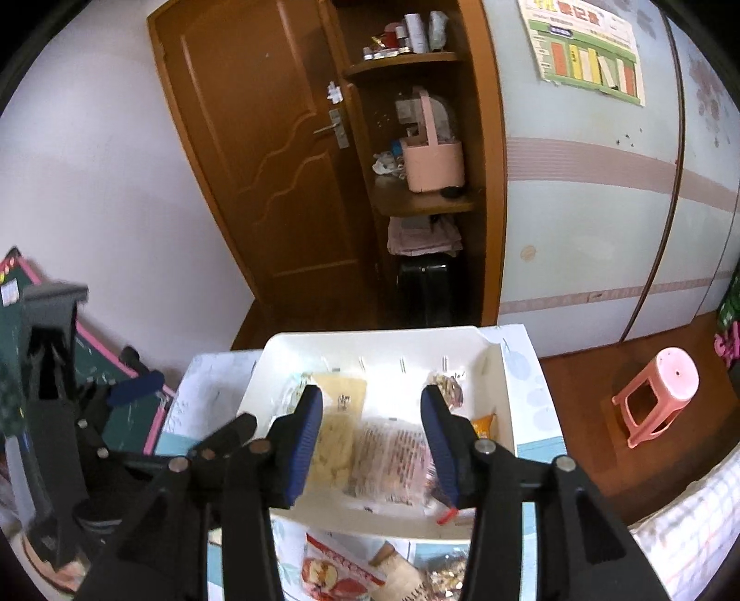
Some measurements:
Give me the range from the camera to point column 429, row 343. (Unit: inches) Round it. 14 inches.
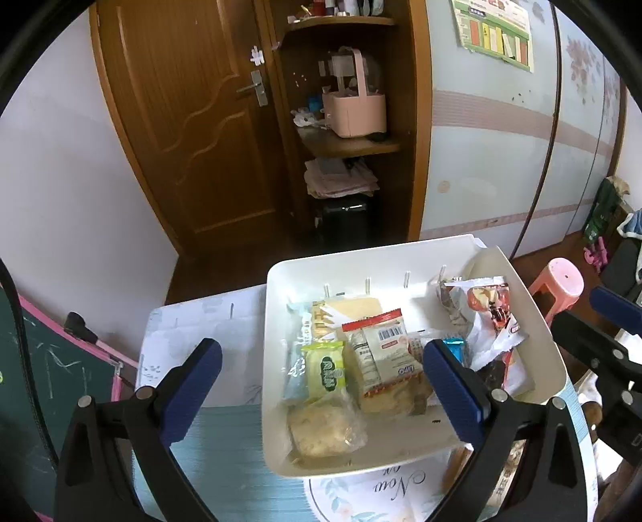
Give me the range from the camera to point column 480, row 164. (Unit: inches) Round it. 27 inches.
